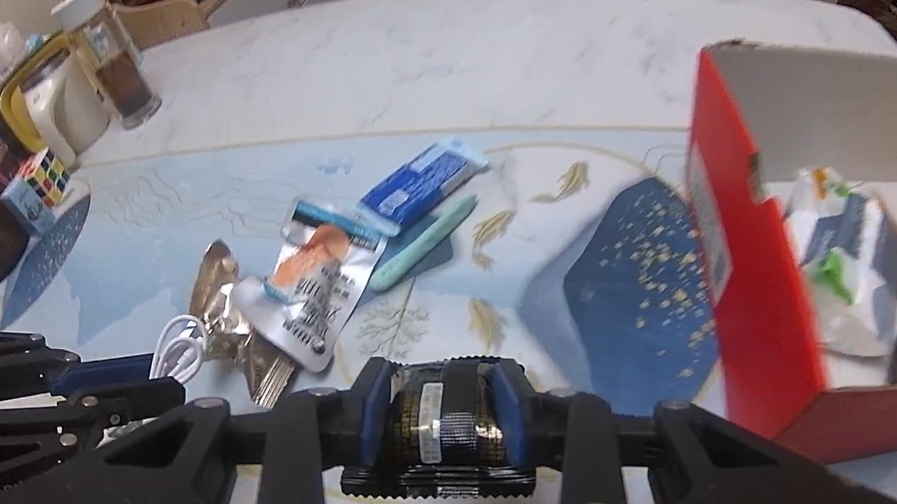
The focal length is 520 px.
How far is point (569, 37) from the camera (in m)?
0.480
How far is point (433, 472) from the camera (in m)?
0.111
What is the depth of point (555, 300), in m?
0.301
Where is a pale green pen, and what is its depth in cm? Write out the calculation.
Location: (411, 254)
Endpoints: (371, 289), (477, 199)
Size in pixels = sqrt((477 - 371)**2 + (289 - 199)**2) = 139 px
Real size ~ 9.5 cm
Depth = focal length * real size / size in pixels = 520 * 9.5 / 139 = 35.5 cm
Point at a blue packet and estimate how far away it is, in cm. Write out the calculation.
Location: (434, 173)
Endpoints: (371, 222), (470, 145)
Size in pixels = sqrt((470 - 371)**2 + (222 - 145)**2) = 125 px
Real size ~ 9.4 cm
Depth = focal length * real size / size in pixels = 520 * 9.4 / 125 = 39.1 cm
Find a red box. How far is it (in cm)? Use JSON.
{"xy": [744, 163], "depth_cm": 20.8}
